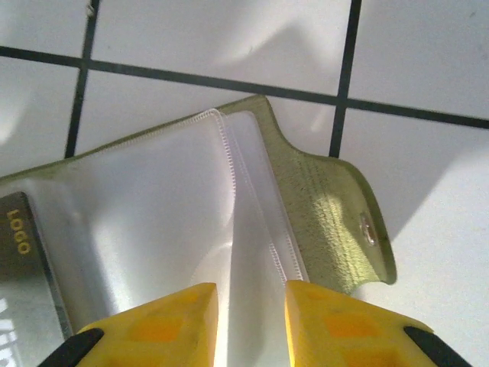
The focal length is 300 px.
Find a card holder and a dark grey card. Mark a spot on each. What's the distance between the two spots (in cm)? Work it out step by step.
Card holder: pixel (321, 199), depth ~ 10.9 cm
Dark grey card: pixel (23, 261), depth ~ 10.4 cm
Offset across the image ~ 10.7 cm
Depth offset = 10.9 - 10.4 = 0.5 cm
Total distance = sqrt(offset across the image**2 + depth offset**2) = sqrt(10.7**2 + 0.5**2) = 10.7 cm
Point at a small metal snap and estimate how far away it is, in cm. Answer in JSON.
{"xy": [367, 228], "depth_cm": 10.9}
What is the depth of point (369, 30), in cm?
11.4
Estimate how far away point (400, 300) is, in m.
0.111
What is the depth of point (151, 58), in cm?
11.5
